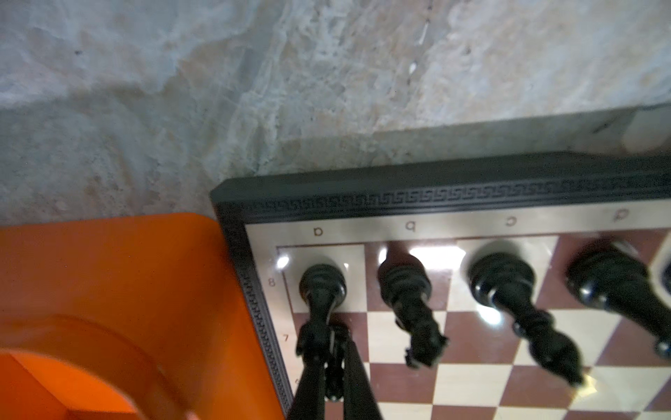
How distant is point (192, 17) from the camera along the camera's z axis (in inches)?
2.83

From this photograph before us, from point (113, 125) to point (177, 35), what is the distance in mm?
42

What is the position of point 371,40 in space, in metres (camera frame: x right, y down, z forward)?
(0.012, -0.049, 0.071)

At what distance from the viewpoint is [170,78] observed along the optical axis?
0.080 metres

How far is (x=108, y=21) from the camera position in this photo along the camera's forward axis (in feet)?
0.243

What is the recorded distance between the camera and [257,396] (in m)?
0.112

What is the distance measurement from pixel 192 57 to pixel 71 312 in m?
0.075

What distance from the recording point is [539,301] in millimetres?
86

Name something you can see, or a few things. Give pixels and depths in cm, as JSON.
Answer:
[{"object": "black pawn", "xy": [334, 378], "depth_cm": 8.1}]

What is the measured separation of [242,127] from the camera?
8.5 cm

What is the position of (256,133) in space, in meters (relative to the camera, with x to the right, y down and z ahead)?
(-0.027, -0.028, 0.085)

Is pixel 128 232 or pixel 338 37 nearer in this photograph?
pixel 338 37

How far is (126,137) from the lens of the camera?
0.295ft

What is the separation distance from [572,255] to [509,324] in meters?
0.033

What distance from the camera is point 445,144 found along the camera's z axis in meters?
0.081

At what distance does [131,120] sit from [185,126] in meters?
0.020
